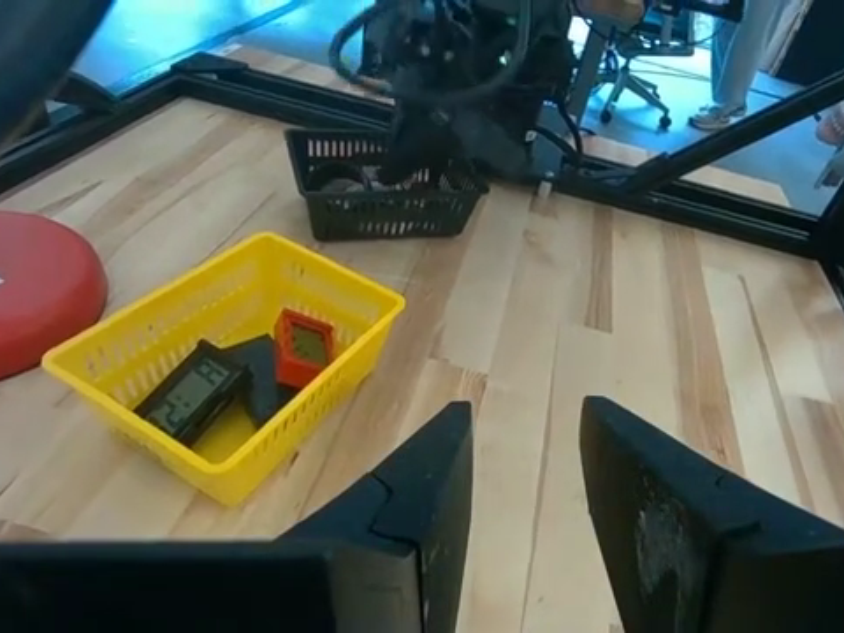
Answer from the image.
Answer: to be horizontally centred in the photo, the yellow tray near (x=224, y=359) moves right.
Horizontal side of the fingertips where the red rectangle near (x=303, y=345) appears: left
